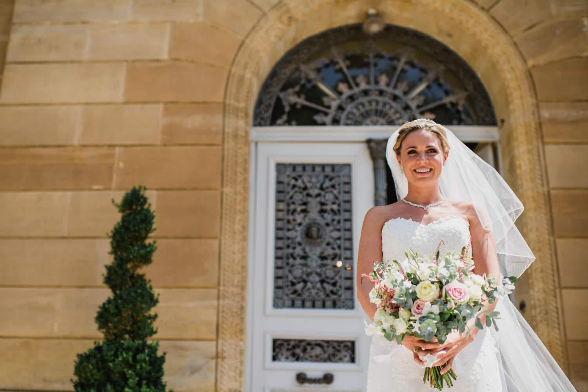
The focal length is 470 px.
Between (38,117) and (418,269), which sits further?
(38,117)

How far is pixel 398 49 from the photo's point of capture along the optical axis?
5461 mm

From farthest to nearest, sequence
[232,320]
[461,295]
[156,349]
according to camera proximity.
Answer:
[232,320] → [156,349] → [461,295]

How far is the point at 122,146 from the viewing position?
15.4 ft

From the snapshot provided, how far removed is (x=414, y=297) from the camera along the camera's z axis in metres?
1.98

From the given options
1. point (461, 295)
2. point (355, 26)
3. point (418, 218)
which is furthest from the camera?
point (355, 26)

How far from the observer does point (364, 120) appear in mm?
5156

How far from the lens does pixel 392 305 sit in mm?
2039

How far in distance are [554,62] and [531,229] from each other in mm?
1757

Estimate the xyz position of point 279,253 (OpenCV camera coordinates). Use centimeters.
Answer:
(-14, 58, 479)

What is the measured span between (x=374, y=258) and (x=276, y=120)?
3061mm

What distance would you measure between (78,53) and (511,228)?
4.46 meters

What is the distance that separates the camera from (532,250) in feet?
14.1

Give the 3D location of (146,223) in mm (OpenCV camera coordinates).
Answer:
(-1165, 213, 3730)

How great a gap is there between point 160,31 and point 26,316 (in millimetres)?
3083

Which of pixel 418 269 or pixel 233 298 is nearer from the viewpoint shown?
pixel 418 269

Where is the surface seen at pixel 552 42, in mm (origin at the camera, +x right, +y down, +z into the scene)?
(2634, -1559, 4820)

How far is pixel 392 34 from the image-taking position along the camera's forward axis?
5480 millimetres

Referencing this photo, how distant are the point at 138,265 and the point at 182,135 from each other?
153 cm

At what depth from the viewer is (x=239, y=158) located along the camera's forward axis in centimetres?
466

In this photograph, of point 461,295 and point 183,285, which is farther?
point 183,285

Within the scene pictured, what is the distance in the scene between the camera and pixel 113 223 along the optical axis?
4500 mm

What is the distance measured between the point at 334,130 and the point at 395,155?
91.9 inches
